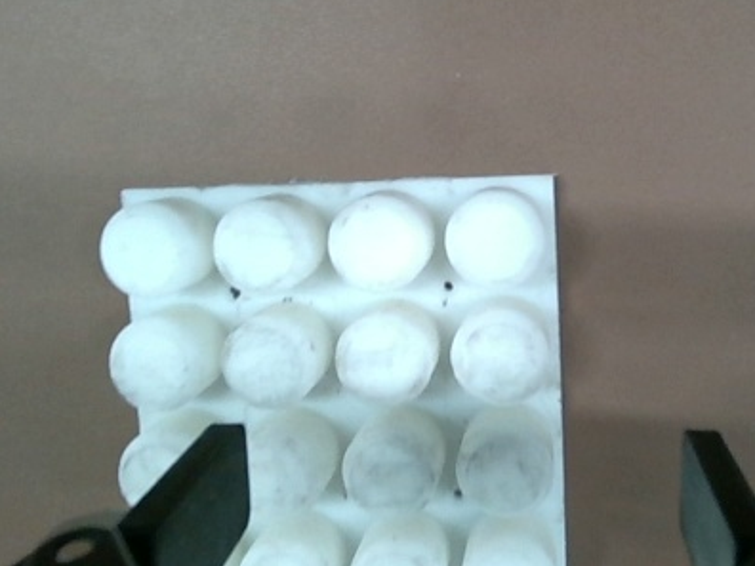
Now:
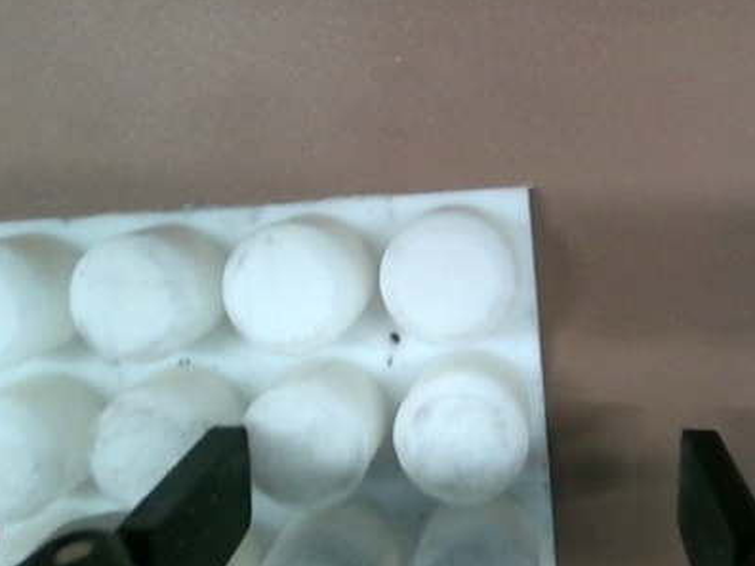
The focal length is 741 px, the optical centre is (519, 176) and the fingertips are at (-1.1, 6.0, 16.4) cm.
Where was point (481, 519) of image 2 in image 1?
[514, 416]
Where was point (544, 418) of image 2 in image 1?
[560, 349]
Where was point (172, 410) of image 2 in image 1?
[288, 330]
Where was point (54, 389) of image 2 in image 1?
[192, 315]
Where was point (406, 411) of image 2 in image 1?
[461, 335]
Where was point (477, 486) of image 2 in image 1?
[512, 392]
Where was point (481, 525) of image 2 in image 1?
[513, 420]
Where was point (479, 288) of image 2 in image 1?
[518, 247]
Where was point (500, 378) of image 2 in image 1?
[530, 315]
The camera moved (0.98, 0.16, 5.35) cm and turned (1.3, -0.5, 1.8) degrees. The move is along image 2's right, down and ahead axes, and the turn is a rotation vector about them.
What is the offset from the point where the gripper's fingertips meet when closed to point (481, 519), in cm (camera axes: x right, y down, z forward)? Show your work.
In image 1: (514, 416)
Lens distortion: small
Without the rotation = (514, 416) rotated by (-1.3, 0.5, -1.8) degrees = (528, 435)
Shift in y = 435 − 519 = -84 px
Pixels from centre = 435 − 176 = 259 px
Depth = (focal length × move down − pixels from centre × move ahead) ÷ shift = (741 × 0.16 − 259 × 5.35) ÷ (-84) = (118.56 − 1385.65) ÷ (-84) = -1267.09 ÷ (-84) = 15.1 cm
Right of the camera = (x − centre x) × depth ÷ focal length = (481 − 519) × 15.1 ÷ 741 = -0.8 cm
Down from the camera = (y − centre y) × depth ÷ focal length = (519 − 176) × 15.1 ÷ 741 = 7.0 cm
From the fingertips = (right, down, depth) − fingertips = (-0.8, 7.0, 15.1) − (-1.1, 6.0, 16.4) = (0.3, 1.0, -1.3) cm
Would closing now pinch that exact spot? yes
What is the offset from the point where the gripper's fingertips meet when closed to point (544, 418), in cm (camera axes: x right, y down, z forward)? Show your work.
In image 1: (560, 349)
Lens distortion: small
Without the rotation = (560, 349) rotated by (-1.3, 0.5, -1.8) degrees = (572, 365)
Shift in y = 365 − 418 = -53 px
Pixels from centre = 365 − 176 = 189 px
Depth = (focal length × move down − pixels from centre × move ahead) ÷ shift = (741 × 0.16 − 189 × 5.35) ÷ (-53) = (118.56 − 1011.15) ÷ (-53) = -892.59 ÷ (-53) = 16.8 cm
Right of the camera = (x − centre x) × depth ÷ focal length = (544 − 519) × 16.8 ÷ 741 = 0.6 cm
Down from the camera = (y − centre y) × depth ÷ focal length = (418 − 176) × 16.8 ÷ 741 = 5.5 cm
From the fingertips = (right, down, depth) − fingertips = (0.6, 5.5, 16.8) − (-1.1, 6.0, 16.4) = (1.7, -0.5, 0.4) cm
Would closing now pinch that exact spot? yes
